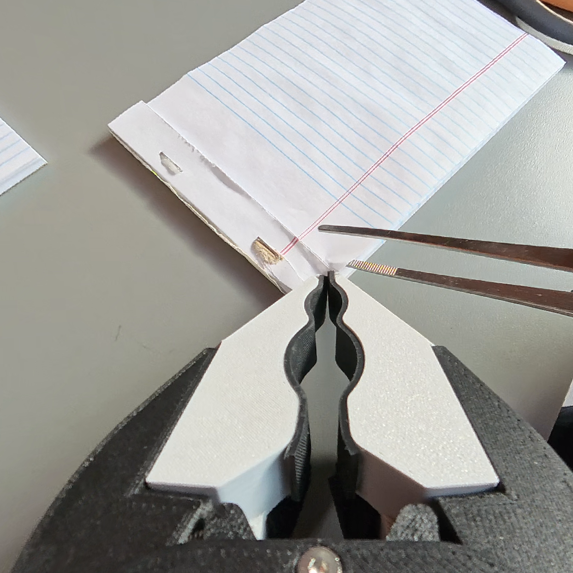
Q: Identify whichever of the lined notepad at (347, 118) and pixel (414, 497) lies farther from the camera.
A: The more distant is the lined notepad at (347, 118).
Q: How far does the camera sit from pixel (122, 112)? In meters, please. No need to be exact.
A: I'd estimate 0.20 m.
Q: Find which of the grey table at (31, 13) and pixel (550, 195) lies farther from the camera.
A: The grey table at (31, 13), I'd say.
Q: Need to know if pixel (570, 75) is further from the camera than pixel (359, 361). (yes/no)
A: Yes
